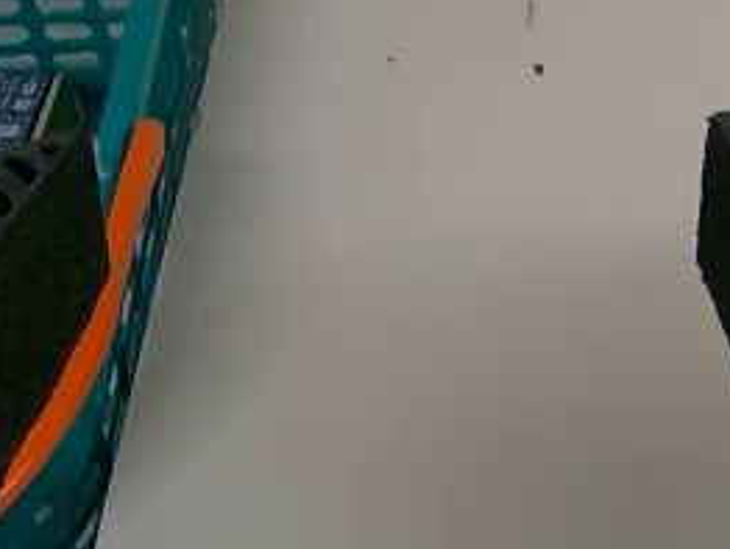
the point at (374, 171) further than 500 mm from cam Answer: No.
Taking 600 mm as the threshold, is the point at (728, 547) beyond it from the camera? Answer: No.
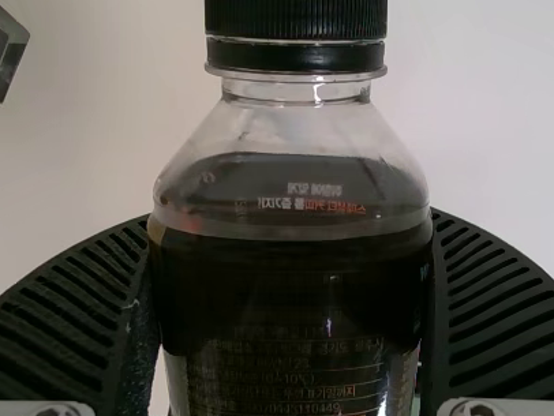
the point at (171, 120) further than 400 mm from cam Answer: Yes.
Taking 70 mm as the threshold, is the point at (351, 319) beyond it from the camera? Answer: Yes.
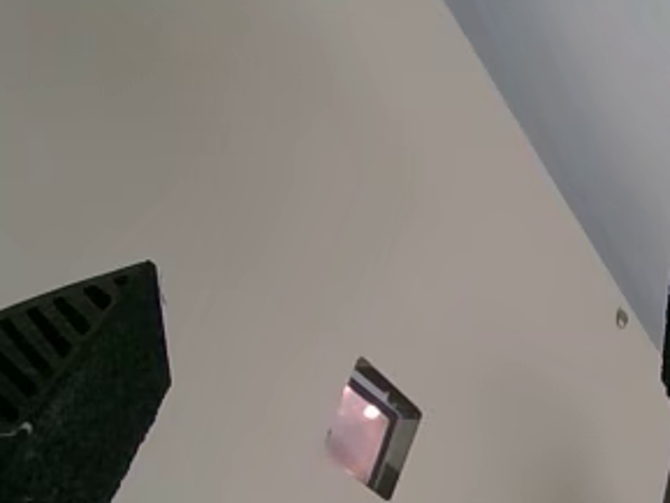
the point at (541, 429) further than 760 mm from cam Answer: No.
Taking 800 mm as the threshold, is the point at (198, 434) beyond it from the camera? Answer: No.
